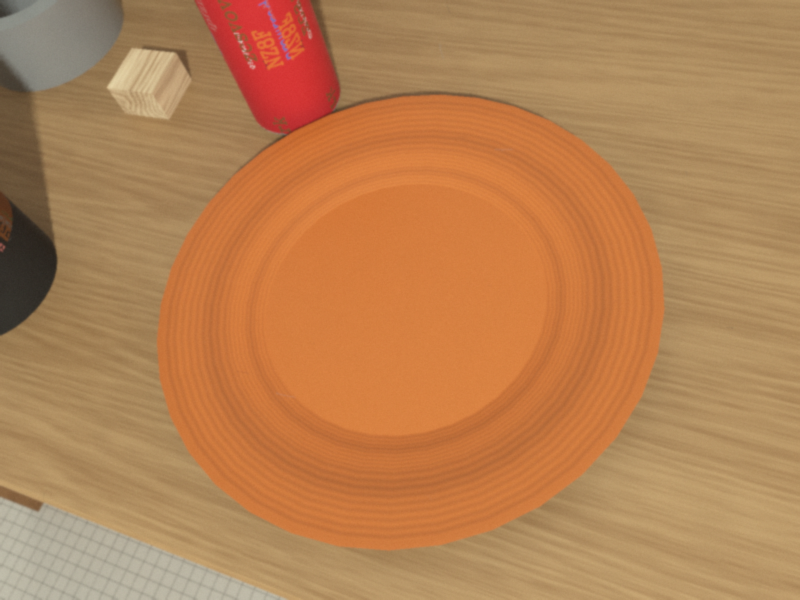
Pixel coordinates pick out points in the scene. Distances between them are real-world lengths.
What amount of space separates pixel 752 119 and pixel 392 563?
0.906 feet

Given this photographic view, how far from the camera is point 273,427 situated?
0.34 meters

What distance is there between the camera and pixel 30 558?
1.25 metres

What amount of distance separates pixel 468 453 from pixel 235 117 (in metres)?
0.25

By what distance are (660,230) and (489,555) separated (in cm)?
17.0

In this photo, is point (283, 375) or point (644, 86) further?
point (644, 86)

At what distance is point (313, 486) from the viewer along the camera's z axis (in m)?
0.32

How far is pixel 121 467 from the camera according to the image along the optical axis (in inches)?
13.82

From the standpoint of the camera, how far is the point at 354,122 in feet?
1.34

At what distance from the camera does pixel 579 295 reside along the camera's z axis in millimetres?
339

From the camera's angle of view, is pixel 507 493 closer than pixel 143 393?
Yes

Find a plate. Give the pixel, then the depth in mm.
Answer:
[410, 322], 355 mm

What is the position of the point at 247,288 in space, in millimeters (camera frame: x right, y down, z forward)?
(-76, -6, 377)

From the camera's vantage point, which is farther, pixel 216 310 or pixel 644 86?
pixel 644 86

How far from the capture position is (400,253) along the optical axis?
374 millimetres

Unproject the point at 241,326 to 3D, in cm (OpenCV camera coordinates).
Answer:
(-7.7, 1.3, 36.7)

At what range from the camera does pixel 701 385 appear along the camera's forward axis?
1.046 feet

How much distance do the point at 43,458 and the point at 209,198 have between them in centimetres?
15.8
